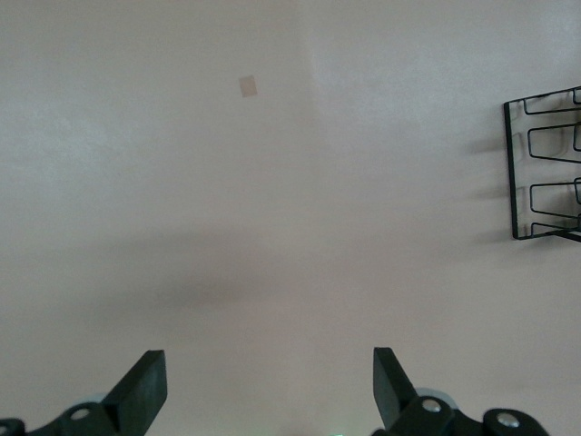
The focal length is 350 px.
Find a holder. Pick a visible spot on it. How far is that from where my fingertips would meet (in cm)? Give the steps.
Where the fingertips would meet: pixel (271, 355), depth ≈ 16.4 cm
Holder: pixel (545, 163), depth ≈ 56.6 cm
Forward = object depth - fingertip depth = 56.6 - 16.4 = 40.2 cm
Right of the fingertips ≈ 41.9 cm
Down from the fingertips ≈ -15.8 cm
Straight-line distance = √(forward² + right² + down²) = √(40.2² + 41.9² + (-15.8)²) = 60.2 cm
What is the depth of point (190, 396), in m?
0.642
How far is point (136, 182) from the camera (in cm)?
57.4
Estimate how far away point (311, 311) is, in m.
0.612
